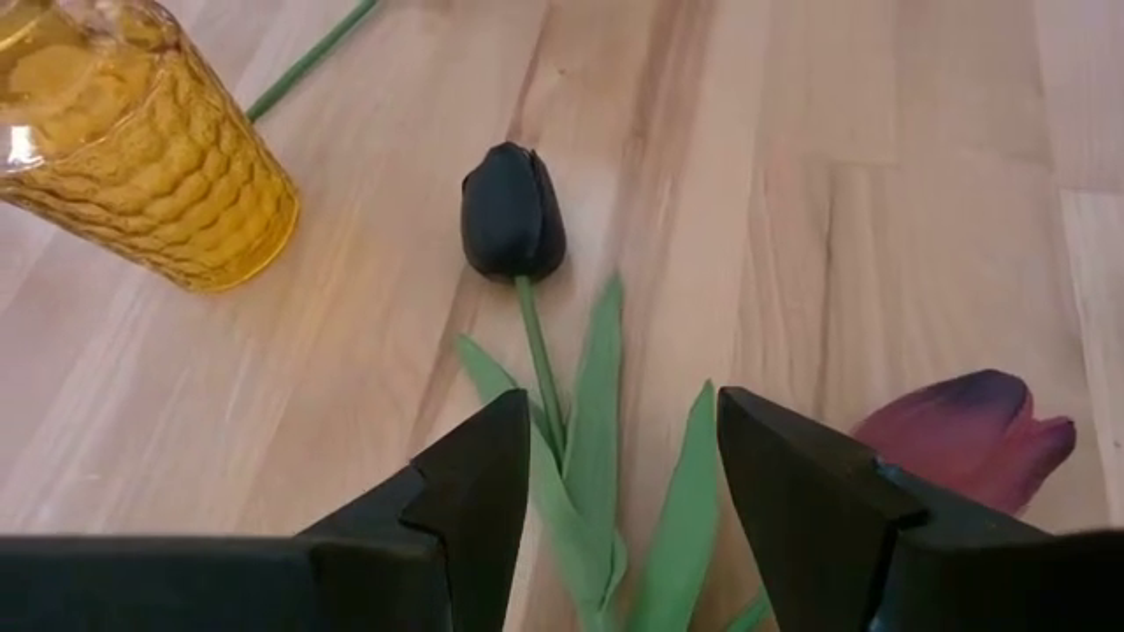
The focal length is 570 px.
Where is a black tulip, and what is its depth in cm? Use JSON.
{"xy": [511, 209], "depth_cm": 17.5}
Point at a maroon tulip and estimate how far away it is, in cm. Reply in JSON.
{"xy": [966, 436], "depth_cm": 12.4}
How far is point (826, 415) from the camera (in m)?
0.162
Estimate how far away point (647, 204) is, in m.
0.201
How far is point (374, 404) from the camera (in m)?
0.184
